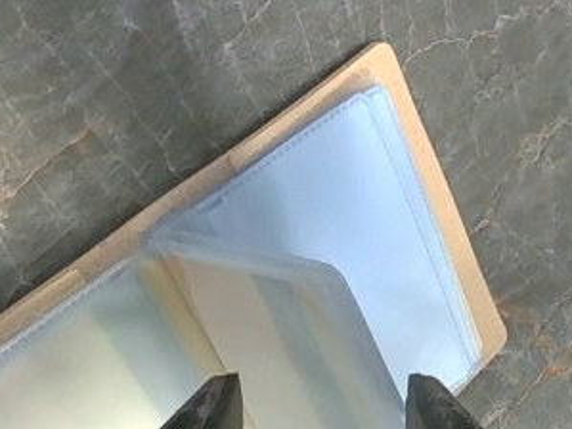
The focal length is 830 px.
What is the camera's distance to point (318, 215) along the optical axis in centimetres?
20.1

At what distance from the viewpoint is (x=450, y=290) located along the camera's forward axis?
0.766 ft

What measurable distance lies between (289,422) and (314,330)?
42 millimetres

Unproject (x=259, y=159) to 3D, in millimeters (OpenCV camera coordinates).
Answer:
(-6, -12, 195)

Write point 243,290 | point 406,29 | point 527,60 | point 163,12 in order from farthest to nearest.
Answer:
1. point 527,60
2. point 406,29
3. point 163,12
4. point 243,290

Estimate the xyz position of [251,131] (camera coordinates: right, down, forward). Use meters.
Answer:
(-0.008, -0.020, 0.204)

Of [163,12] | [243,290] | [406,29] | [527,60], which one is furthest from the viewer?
[527,60]

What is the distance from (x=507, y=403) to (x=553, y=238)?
0.06 meters

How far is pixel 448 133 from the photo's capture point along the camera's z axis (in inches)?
9.51

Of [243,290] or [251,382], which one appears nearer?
[243,290]

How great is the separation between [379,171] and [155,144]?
0.06 m

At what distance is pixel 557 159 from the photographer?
27.1 centimetres

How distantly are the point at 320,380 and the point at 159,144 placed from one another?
0.07m

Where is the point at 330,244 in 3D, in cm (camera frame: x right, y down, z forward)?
(1.1, 0.8, 20.5)

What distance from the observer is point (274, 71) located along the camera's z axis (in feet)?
0.68

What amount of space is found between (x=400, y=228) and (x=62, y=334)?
9.0 centimetres

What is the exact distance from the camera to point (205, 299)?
182 mm

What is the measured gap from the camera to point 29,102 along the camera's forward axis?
17.3 cm

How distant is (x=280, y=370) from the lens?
17.3 cm

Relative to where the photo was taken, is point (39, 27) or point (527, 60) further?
point (527, 60)

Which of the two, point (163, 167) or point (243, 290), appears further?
point (163, 167)

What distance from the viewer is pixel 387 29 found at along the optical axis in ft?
0.74
